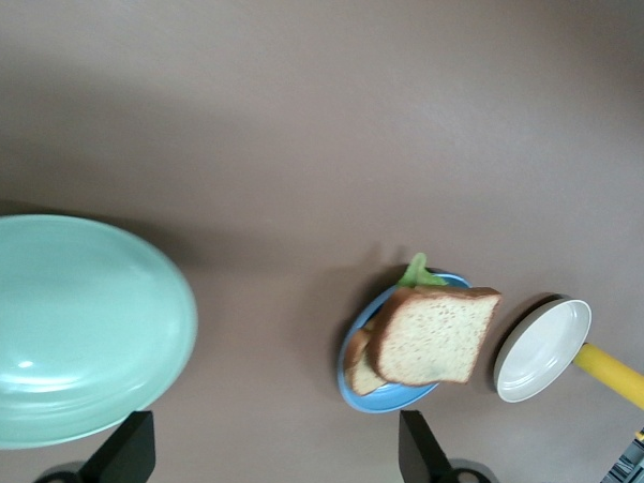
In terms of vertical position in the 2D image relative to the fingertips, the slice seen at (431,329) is further up.
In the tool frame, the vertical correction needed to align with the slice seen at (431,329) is 0.028 m down.
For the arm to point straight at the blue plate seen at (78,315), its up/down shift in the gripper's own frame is 0.007 m up.
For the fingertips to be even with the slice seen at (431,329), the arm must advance 0.252 m.
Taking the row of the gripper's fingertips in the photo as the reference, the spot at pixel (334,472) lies below it.
